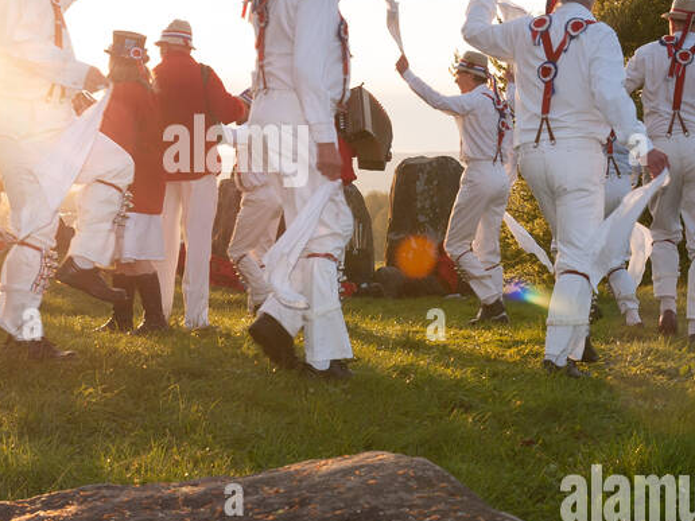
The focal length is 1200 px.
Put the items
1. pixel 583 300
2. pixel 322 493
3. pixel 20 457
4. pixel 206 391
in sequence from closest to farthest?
pixel 322 493 < pixel 20 457 < pixel 206 391 < pixel 583 300

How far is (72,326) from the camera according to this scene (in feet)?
33.4

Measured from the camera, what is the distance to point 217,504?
415 centimetres

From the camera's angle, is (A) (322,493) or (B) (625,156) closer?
(A) (322,493)

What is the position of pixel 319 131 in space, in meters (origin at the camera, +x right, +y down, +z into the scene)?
(-0.18, -0.82, 7.58)

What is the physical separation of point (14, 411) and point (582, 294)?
13.6ft

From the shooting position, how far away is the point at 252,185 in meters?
8.12

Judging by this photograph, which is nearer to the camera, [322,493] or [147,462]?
[322,493]

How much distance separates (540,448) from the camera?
6.59m

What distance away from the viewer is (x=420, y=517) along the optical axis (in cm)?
385

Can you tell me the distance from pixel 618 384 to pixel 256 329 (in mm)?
2515

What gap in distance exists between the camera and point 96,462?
5630 millimetres

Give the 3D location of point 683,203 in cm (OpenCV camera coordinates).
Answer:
(291, -50, 1075)

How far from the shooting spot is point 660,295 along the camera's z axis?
11.5 meters

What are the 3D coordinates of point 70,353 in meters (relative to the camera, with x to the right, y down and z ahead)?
(-1.85, 0.62, 7.88)

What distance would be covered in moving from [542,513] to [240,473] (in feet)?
4.61

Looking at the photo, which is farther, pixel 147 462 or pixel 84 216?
pixel 84 216

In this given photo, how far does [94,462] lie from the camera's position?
5.63 meters

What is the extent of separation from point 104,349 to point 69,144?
1.49 metres

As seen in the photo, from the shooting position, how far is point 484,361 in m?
9.20

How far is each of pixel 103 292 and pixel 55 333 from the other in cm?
97

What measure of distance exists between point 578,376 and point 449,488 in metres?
4.42

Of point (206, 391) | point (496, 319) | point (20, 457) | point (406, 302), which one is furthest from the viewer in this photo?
point (406, 302)
